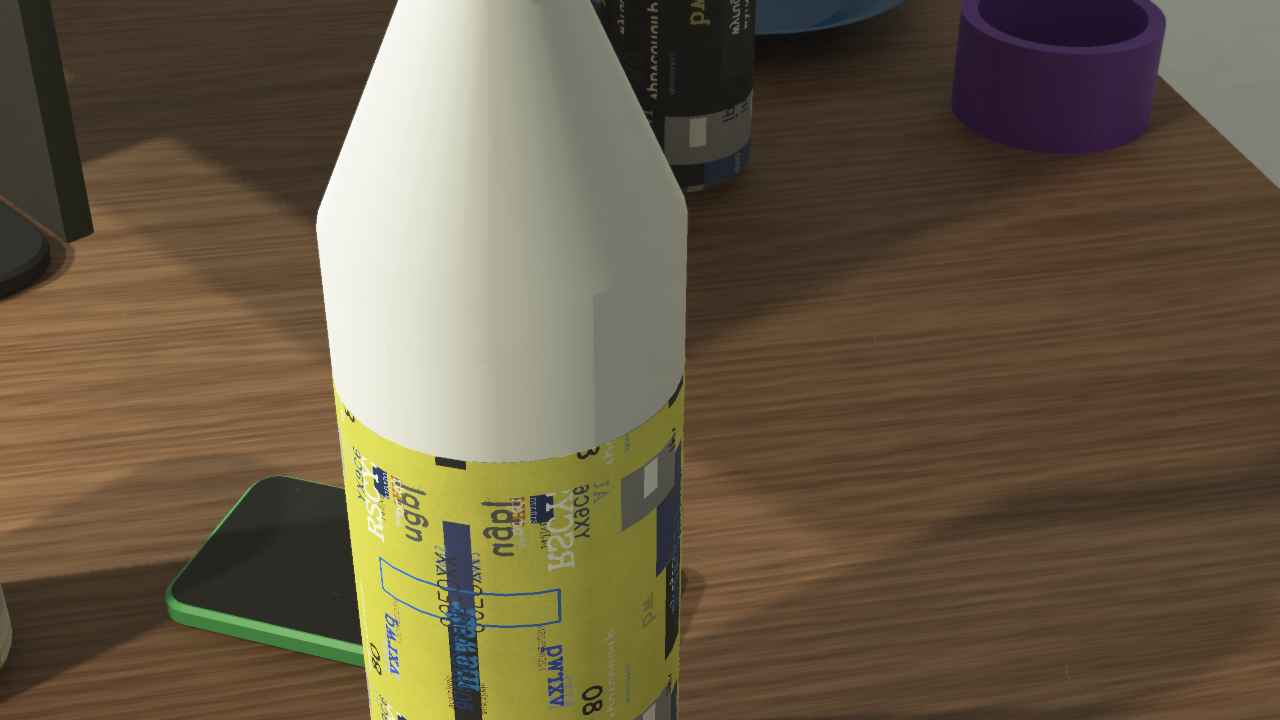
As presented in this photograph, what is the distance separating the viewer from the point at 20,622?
53.8cm

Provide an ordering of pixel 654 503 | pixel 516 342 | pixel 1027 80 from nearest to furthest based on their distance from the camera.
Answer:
1. pixel 516 342
2. pixel 654 503
3. pixel 1027 80

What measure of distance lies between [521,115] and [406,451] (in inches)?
2.94

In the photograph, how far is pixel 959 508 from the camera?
23.04 inches

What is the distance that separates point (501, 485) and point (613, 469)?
0.078 ft

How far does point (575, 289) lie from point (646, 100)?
41.0 centimetres

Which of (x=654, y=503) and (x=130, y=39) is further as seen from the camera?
(x=130, y=39)

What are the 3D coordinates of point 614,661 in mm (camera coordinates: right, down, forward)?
(-6, 67, 396)

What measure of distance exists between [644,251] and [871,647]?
8.73 inches

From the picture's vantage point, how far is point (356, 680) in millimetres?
518

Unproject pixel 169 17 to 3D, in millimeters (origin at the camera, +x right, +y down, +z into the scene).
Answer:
(-243, -177, 923)

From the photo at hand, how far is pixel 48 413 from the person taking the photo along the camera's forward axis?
62.9cm

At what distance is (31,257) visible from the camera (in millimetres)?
699

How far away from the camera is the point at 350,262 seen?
1.136 ft

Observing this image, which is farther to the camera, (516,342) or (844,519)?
(844,519)

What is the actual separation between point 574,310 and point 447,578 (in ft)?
0.233

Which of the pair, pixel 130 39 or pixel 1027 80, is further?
pixel 130 39

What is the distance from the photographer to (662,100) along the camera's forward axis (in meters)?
0.736

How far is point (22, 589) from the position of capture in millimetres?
551

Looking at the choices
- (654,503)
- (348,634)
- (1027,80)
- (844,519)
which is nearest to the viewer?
(654,503)

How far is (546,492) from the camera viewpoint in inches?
14.24

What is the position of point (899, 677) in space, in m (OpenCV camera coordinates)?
(0.075, 0.092, 0.520)

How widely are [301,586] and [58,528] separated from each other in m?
0.093
